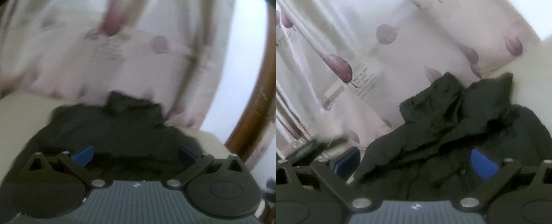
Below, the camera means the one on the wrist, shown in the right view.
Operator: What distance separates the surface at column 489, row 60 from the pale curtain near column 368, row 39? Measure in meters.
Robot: 0.421 m
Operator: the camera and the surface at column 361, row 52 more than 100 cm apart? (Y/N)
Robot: N
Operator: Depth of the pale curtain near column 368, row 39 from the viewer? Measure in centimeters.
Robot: 61.5 cm
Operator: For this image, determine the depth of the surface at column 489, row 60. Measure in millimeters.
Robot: 540 mm
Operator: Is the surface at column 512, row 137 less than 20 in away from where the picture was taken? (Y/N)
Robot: Y
